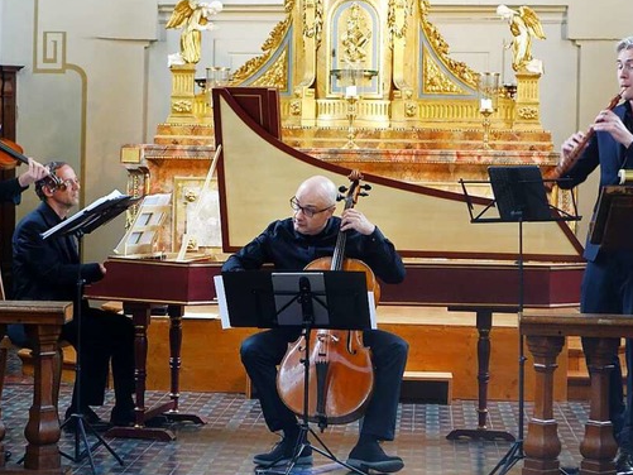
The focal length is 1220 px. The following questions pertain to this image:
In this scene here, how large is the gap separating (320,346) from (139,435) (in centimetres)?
119

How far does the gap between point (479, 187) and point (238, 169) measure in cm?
301

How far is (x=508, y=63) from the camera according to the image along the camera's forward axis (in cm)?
945

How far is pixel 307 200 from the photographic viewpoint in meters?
4.79

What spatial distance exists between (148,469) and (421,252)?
162 centimetres

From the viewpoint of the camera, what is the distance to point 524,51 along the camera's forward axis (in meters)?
8.36

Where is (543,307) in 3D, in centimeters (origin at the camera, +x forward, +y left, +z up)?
(542, -101, -31)

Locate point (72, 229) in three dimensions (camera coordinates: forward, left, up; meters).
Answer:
(4.66, 0.94, 0.03)

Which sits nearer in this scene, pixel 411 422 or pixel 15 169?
pixel 411 422

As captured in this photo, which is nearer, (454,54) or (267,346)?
(267,346)

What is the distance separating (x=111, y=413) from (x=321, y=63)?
360 cm

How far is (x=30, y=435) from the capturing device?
4.35 metres

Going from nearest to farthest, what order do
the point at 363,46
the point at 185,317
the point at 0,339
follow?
the point at 0,339 → the point at 185,317 → the point at 363,46

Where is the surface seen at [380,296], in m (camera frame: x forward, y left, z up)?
(5.48, -0.29, -0.26)

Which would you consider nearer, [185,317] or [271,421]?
[271,421]

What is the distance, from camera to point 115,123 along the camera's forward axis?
9780 mm

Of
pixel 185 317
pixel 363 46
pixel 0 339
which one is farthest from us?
pixel 363 46

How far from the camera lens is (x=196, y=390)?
263 inches

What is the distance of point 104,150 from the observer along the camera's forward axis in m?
9.78

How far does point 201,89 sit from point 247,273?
14.4 feet

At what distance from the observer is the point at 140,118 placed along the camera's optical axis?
9.78 meters

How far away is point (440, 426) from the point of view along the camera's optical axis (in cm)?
583

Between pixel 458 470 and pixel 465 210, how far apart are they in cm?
126
